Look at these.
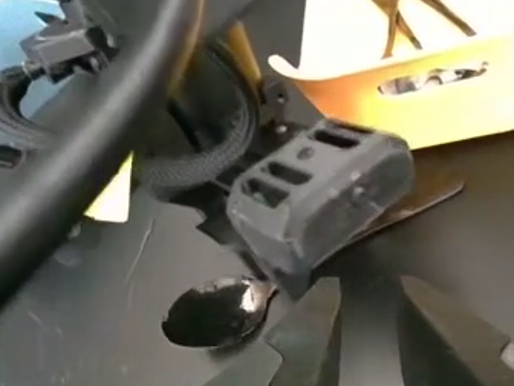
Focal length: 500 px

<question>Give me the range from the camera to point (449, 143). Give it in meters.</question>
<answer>Its depth is about 0.262 m.</answer>
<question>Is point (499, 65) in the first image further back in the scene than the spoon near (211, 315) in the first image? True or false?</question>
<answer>false</answer>
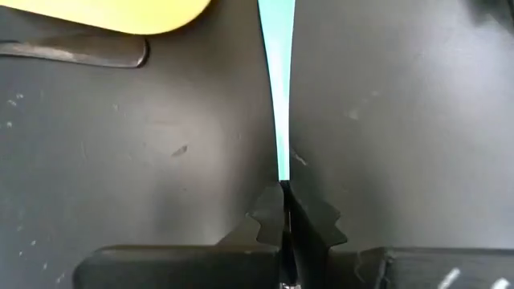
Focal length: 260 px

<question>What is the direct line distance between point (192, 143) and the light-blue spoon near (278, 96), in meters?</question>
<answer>0.045 m or so.</answer>
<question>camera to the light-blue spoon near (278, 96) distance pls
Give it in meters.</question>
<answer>Looks like 0.120 m.</answer>
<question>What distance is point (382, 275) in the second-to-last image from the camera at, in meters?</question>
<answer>0.241 m.</answer>
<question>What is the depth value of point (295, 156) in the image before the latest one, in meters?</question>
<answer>I'd estimate 0.172 m.</answer>
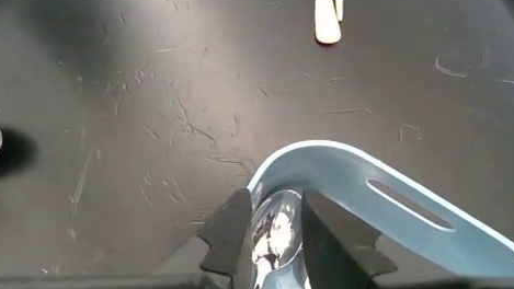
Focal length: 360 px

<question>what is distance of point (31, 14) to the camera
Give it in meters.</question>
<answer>The camera is 0.256 m from point (31, 14).</answer>
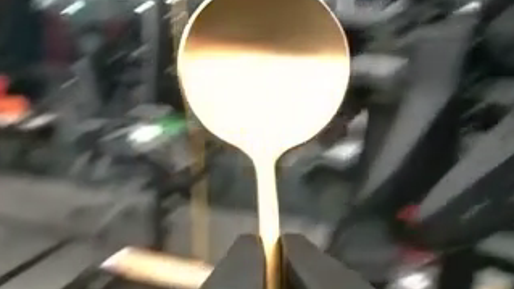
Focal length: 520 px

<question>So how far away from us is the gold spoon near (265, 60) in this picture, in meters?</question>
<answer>0.124 m from the camera.</answer>
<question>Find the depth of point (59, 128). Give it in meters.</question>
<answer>It's about 2.253 m away.</answer>
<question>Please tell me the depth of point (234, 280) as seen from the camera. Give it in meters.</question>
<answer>The camera is 0.080 m from point (234, 280).</answer>
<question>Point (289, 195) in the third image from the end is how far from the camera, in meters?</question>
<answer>0.091 m or so.</answer>
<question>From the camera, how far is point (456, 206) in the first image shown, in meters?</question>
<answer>Approximately 0.241 m.</answer>
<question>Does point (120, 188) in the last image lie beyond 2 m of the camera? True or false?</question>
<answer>true</answer>
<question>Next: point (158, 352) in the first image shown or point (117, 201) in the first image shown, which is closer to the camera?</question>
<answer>Closer: point (117, 201) in the first image shown</answer>
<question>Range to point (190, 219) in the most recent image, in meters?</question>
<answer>Close to 3.572 m.</answer>
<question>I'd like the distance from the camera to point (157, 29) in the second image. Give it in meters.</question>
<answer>About 0.113 m.</answer>
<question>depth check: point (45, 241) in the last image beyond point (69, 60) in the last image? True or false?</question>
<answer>false</answer>
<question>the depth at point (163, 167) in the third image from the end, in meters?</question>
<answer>Roughly 0.121 m from the viewpoint.</answer>
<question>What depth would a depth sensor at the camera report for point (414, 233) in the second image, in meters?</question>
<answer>Its depth is about 0.120 m.</answer>
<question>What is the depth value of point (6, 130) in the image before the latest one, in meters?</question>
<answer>It's about 0.236 m away.</answer>
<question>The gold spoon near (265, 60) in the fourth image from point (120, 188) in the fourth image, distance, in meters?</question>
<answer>~3.407 m</answer>
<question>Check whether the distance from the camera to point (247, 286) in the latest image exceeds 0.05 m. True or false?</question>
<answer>true</answer>
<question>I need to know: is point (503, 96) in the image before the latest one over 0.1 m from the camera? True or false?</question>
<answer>true</answer>
